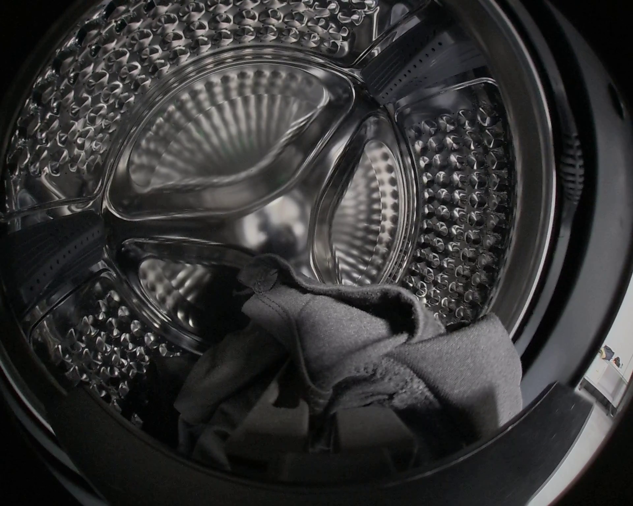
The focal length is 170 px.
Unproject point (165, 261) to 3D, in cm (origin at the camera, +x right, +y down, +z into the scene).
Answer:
(-19.9, 1.2, 18.1)

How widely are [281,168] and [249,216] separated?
70mm

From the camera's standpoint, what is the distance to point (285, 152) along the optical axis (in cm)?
19.1

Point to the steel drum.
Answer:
[218, 144]

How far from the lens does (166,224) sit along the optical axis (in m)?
0.165

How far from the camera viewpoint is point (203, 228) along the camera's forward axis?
0.178 m

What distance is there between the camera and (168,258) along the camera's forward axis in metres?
0.180

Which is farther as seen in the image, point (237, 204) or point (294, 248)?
point (294, 248)

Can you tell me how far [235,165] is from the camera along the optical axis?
174 millimetres

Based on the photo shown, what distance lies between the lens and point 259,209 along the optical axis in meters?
0.190

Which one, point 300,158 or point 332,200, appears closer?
point 300,158

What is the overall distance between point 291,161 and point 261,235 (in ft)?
0.321

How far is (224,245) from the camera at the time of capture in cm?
18.8

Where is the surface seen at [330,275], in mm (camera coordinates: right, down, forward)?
(23, 36, 260)

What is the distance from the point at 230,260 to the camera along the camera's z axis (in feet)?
0.626

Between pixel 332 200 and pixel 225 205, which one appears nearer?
pixel 225 205

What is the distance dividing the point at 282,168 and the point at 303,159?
0.099 feet

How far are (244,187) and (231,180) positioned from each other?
1.8 cm
